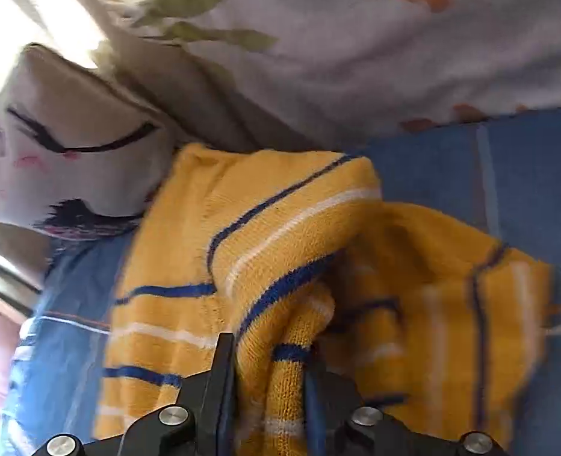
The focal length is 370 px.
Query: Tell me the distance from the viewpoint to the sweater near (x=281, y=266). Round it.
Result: Somewhere near 4 in.
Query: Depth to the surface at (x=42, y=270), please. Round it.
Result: Roughly 25 in.
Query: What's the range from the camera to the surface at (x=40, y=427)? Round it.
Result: About 14 in.
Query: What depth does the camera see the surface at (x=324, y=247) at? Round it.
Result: It's 4 in away.
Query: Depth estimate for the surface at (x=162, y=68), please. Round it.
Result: Roughly 12 in.
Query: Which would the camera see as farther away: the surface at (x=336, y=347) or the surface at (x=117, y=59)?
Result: The surface at (x=117, y=59) is deeper.
